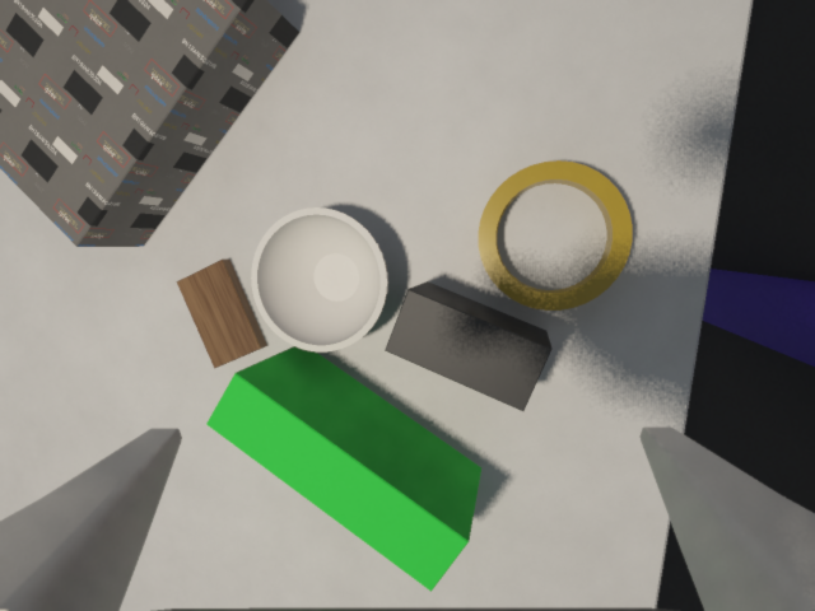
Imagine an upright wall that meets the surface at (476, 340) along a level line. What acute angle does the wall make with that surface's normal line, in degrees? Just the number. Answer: 0
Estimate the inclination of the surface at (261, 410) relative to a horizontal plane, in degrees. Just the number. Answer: 0
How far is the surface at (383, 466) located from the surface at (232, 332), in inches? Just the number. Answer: 7
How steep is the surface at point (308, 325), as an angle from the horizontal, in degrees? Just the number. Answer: 54
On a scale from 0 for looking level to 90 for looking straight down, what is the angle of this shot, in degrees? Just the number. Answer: 76
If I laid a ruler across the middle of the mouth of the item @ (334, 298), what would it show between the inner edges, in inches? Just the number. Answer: 4
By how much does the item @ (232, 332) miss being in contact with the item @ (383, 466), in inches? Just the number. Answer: 1
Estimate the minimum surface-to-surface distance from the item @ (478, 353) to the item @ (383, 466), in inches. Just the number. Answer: 2
